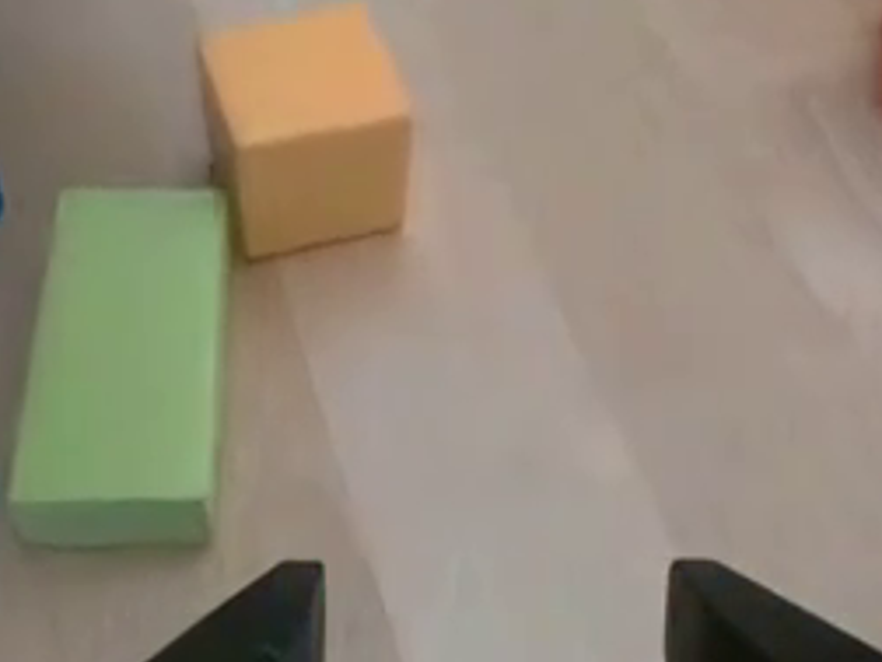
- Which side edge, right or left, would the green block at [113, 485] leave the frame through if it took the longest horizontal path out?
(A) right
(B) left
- (A) right
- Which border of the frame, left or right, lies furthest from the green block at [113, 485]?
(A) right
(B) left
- (A) right
